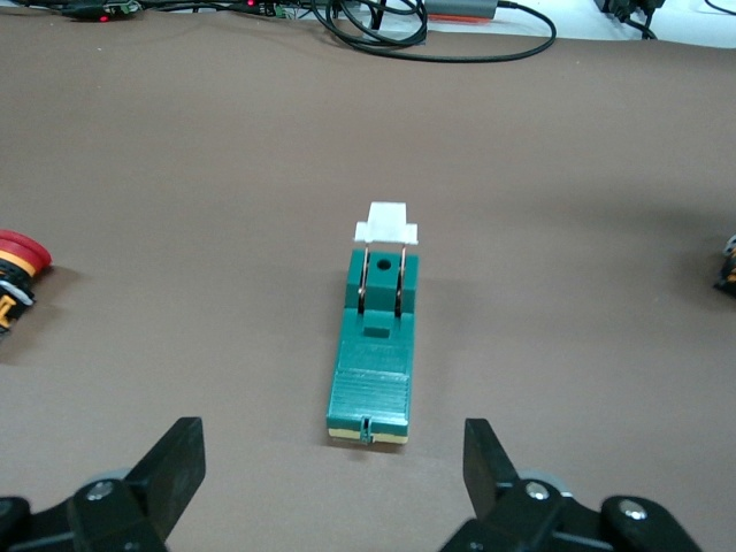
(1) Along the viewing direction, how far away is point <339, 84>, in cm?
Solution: Roughly 47.8 cm from the viewpoint.
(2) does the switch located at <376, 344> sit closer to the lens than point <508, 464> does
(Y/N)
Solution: N
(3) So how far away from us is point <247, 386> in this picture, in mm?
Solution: 268 mm from the camera.
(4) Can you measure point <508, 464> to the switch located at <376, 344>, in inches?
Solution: Close to 5.4 in.
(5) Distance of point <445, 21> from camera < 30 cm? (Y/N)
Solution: N
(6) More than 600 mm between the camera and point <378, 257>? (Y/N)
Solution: N
